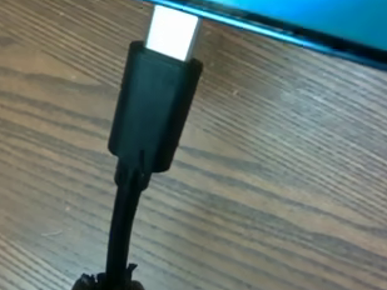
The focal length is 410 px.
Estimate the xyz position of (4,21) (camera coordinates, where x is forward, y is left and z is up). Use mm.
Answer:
(257, 126, 83)

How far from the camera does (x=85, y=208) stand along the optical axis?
0.826 ft

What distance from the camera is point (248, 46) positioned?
0.243 m

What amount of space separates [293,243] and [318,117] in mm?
72

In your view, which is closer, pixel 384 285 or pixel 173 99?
pixel 173 99

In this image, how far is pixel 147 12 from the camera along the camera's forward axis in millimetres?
248

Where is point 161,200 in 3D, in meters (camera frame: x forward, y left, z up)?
(0.248, 0.020, -0.034)

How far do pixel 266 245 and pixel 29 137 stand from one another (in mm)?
162

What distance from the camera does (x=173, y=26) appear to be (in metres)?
0.079

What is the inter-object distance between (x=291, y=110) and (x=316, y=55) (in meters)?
0.033

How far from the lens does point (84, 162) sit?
252 millimetres

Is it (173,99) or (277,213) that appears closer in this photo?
(173,99)

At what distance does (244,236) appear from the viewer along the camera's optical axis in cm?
24.4

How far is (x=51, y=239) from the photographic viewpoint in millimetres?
254

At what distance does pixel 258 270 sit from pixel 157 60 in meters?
0.191

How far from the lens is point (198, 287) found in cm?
24.6
